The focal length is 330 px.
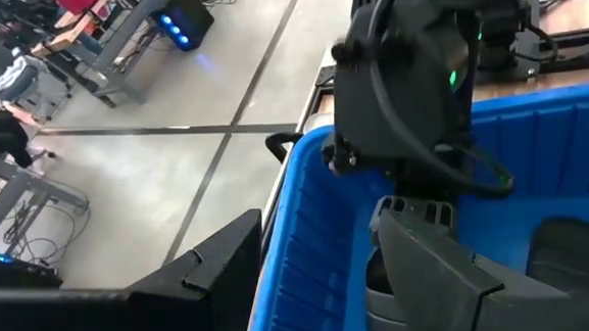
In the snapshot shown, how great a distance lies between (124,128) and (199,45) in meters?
1.117

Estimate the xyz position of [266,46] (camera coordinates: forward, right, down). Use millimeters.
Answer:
(2783, -231, -996)

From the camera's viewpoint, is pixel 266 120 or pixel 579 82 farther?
pixel 266 120

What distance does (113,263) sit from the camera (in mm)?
2209

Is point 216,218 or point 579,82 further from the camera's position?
point 216,218

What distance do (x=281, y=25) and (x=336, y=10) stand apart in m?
0.510

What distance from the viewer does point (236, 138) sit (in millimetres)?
2299

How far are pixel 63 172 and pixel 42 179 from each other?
35.03 inches

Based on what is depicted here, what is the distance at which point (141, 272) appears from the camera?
6.656ft

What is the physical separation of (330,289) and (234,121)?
209.8 centimetres

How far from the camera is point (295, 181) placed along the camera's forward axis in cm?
42.7

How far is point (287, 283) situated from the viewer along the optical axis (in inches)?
14.71

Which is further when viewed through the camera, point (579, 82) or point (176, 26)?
point (176, 26)

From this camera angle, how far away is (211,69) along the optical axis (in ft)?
9.832

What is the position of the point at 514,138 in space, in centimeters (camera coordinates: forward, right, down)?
(37.1, 25.0, -3.1)

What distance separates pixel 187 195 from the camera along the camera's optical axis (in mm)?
2221

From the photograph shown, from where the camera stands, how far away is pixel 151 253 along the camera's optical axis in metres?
2.076

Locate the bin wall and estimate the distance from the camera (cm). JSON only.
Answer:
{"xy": [306, 237], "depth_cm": 42.0}
